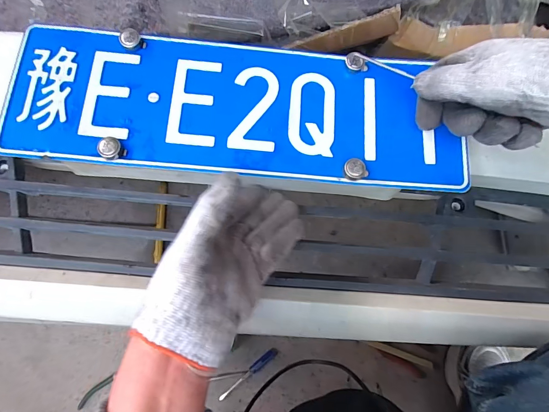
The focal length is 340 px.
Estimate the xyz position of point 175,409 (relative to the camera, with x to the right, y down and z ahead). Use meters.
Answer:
(-0.064, 0.131, 0.221)

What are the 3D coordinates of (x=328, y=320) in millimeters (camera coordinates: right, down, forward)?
(53, 111, 333)

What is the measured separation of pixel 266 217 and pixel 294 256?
0.342 metres

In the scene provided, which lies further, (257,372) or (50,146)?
(257,372)

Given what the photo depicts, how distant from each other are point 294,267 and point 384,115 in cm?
38.0

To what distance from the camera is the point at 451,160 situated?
0.325 meters

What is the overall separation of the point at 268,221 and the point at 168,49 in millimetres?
199

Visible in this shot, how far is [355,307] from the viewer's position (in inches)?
13.19

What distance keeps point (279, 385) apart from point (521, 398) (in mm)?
443

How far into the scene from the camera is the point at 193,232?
0.234 meters

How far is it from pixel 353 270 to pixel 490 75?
464mm

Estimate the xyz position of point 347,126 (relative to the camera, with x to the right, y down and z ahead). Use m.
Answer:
(0.071, -0.078, 0.331)

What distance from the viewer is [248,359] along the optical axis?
2.145 feet

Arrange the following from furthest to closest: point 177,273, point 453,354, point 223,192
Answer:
point 453,354
point 223,192
point 177,273

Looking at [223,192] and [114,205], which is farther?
[114,205]

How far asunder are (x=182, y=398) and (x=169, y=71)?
282mm

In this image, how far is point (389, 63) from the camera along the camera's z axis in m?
0.313

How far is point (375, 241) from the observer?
65.9 cm

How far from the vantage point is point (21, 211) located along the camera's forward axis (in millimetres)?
348

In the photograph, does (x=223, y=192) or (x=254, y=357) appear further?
(x=254, y=357)

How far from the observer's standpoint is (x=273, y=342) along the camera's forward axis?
65.8cm

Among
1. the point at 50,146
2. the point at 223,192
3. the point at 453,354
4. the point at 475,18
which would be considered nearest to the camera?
the point at 223,192

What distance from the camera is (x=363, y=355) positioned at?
2.102ft
